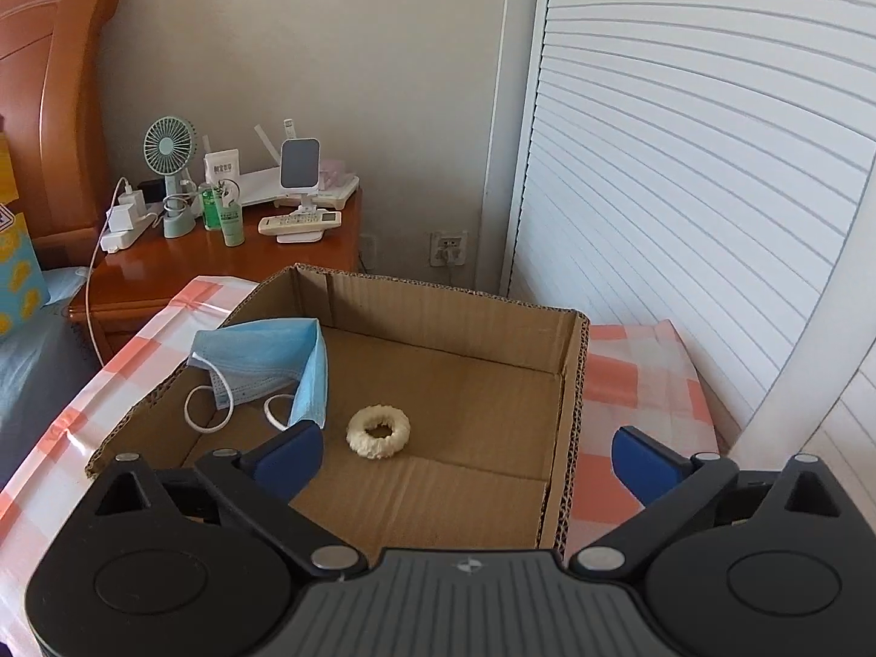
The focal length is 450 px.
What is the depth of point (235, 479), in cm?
7.4
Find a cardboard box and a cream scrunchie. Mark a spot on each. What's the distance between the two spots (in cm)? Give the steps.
Cardboard box: at (482, 373), depth ~ 36.5 cm
Cream scrunchie: at (375, 416), depth ~ 29.7 cm
Difference in the image plane ~ 7.8 cm
Depth difference = 36.5 - 29.7 = 6.8 cm
Straight-line distance = sqrt(difference in the image plane**2 + depth difference**2) = sqrt(7.8**2 + 6.8**2) = 10.3 cm
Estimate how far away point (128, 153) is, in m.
0.723
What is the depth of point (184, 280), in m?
0.563
